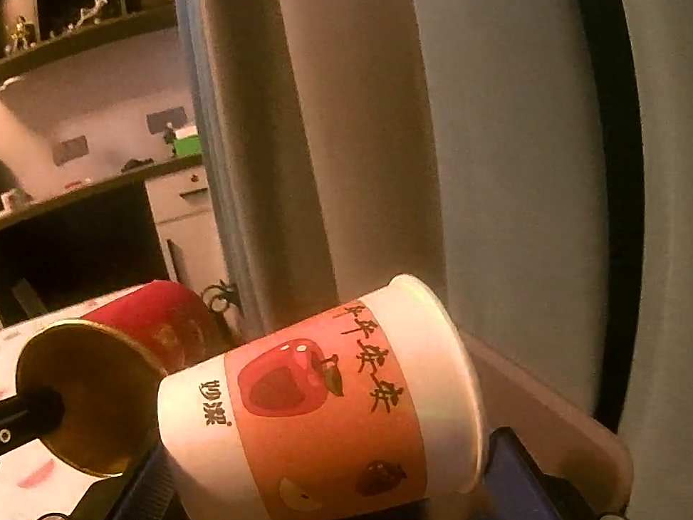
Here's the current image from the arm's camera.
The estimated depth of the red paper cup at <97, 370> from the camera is 15.6 centimetres.
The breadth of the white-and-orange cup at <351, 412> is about 5.0 centimetres.
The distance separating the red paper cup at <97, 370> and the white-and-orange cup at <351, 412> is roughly 11.3 centimetres.
